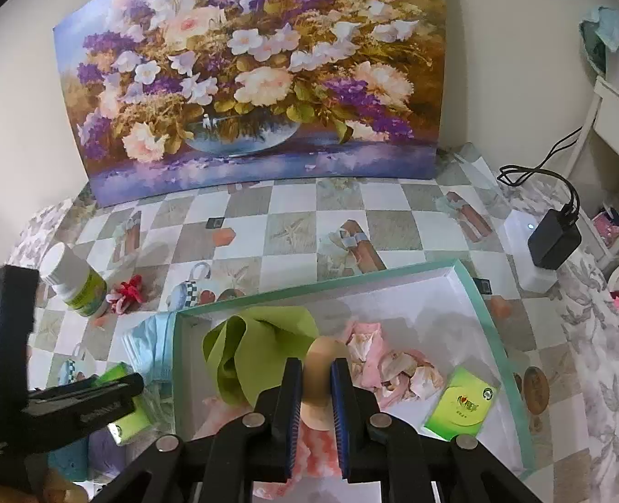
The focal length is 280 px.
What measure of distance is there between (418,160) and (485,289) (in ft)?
0.69

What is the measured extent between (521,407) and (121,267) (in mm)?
496

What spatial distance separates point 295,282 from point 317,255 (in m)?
0.04

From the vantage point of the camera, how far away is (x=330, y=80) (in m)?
0.32

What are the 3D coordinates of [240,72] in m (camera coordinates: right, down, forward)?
(-0.090, -0.242, 0.314)

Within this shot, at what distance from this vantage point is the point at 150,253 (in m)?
0.34

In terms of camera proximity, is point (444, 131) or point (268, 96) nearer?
point (268, 96)

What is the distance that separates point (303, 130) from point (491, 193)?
0.30m

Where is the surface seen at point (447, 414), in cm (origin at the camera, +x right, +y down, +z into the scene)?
(11.1, 12.6, 17.8)

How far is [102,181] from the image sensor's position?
1.317ft

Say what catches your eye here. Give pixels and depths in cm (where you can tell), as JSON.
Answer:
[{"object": "plugged-in charger", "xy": [553, 239]}, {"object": "table", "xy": [399, 207], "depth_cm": 35.7}, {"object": "large flower painting", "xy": [253, 79], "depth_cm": 32.1}]

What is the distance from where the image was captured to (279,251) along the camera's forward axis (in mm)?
323

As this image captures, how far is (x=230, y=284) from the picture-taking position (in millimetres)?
301

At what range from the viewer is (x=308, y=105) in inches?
13.60

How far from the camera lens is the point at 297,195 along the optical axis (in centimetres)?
38.4

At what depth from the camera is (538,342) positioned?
22.8 cm

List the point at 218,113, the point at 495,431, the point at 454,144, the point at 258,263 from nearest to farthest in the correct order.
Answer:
the point at 495,431 → the point at 258,263 → the point at 218,113 → the point at 454,144

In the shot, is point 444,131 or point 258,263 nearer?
point 258,263
